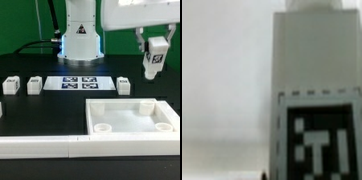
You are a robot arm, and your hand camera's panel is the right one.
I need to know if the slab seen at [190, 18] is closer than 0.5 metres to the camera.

Yep

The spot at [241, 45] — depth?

0.235 metres

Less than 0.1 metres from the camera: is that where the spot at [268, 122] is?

Nope

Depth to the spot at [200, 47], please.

0.236 metres

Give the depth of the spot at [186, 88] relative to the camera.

0.248 metres

